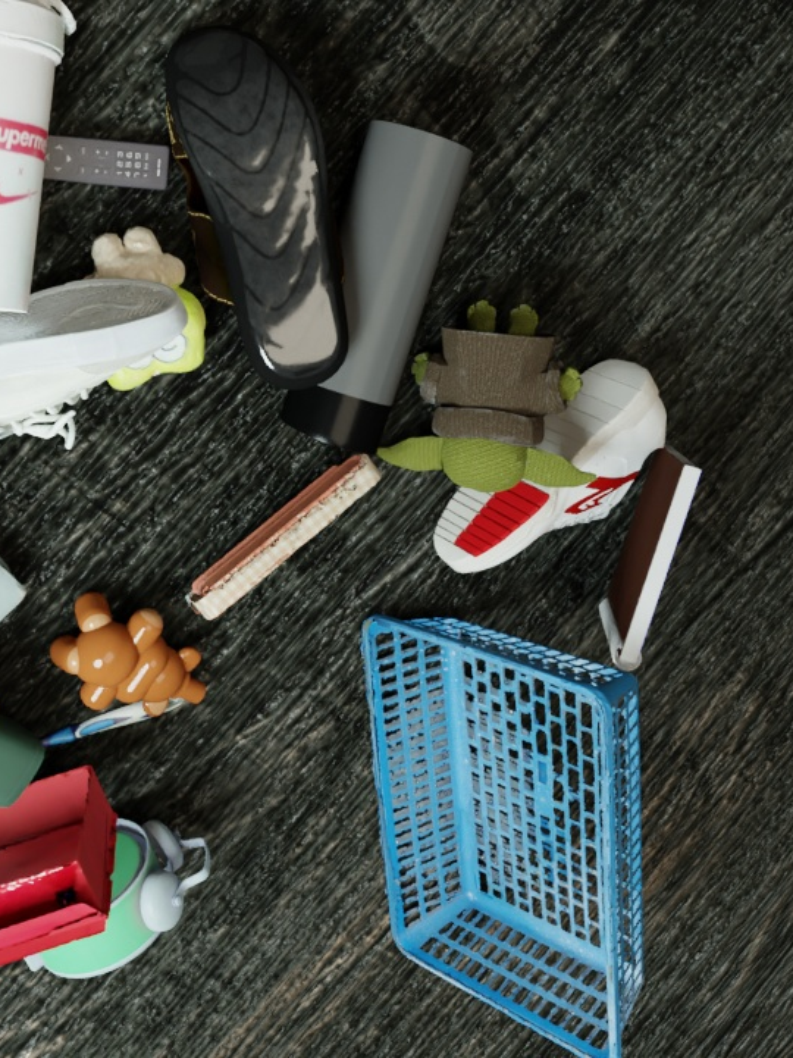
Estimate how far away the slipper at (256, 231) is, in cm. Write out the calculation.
Edges: (224, 27), (297, 389)
True span across the view ≈ 27.2 cm
Span in the image = √((297 − 224)² + (389 − 27)²) = 369 px
Focal length ≈ 1350 px
Distance from the camera = focal length × true span / span in the image = 1350 × 27.2 / 369 = 99.5 cm
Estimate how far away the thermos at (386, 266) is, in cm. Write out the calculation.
Edges: (426, 131), (327, 443)
True span across the view ≈ 25.4 cm
Span in the image = √((426 − 327)² + (443 − 131)²) = 327 px
Distance from the camera = focal length × true span / span in the image = 1350 × 25.4 / 327 = 104.9 cm
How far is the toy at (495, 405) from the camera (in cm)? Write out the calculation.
Edges: (381, 459), (566, 459)
True span across the view ≈ 15.2 cm
Span in the image = 566 − 381 = 185 px
Distance from the camera = focal length × true span / span in the image = 1350 × 15.2 / 185 = 110.9 cm
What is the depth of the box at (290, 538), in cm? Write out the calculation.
Edges: (192, 609), (372, 459)
True span across the view ≈ 18.9 cm
Span in the image = √((372 − 192)² + (609 − 459)²) = 234 px
Distance from the camera = focal length × true span / span in the image = 1350 × 18.9 / 234 = 109.0 cm
